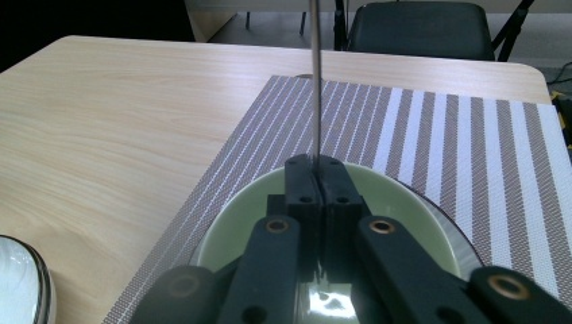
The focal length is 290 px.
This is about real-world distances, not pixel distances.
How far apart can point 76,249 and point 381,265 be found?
0.930 feet

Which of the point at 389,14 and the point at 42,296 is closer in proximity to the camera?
the point at 42,296

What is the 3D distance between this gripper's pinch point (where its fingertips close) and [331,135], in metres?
0.19

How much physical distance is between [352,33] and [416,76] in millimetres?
635

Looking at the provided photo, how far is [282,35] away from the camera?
185.2 centimetres

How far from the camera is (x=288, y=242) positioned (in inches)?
2.47

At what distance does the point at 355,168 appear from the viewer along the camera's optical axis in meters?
0.17

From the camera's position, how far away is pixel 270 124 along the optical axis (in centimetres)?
31.9

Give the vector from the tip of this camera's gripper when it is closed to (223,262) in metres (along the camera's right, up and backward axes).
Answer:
(-0.042, -0.048, -0.043)

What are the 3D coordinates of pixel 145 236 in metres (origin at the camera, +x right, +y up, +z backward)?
(-0.119, -0.065, -0.249)

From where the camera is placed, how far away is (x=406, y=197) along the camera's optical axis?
15.6 cm

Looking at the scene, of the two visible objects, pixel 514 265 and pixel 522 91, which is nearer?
pixel 514 265

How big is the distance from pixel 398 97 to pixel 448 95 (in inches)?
2.01

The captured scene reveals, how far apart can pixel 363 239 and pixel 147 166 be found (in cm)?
28.9

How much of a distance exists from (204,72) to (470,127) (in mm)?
335

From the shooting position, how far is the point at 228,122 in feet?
1.09

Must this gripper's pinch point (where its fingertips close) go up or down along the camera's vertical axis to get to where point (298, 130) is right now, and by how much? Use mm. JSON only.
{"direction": "up", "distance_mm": 39}

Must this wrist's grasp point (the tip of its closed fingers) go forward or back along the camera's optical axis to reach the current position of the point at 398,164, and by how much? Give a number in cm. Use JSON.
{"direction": "forward", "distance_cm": 14.8}

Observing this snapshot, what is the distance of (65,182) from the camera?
307 millimetres

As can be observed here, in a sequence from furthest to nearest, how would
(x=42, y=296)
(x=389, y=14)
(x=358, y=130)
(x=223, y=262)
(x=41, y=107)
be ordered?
(x=389, y=14), (x=41, y=107), (x=358, y=130), (x=42, y=296), (x=223, y=262)

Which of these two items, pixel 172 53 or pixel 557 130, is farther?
pixel 172 53

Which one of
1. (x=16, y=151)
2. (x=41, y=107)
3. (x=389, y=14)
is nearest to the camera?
(x=16, y=151)

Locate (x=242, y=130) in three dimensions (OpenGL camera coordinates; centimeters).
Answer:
(-4.7, 3.3, -32.0)

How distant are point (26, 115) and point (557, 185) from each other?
1.998ft

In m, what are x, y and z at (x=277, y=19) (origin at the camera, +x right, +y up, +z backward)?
(-0.055, 0.977, -2.020)

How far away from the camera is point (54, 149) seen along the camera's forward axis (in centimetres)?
34.8

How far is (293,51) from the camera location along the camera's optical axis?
0.42 m
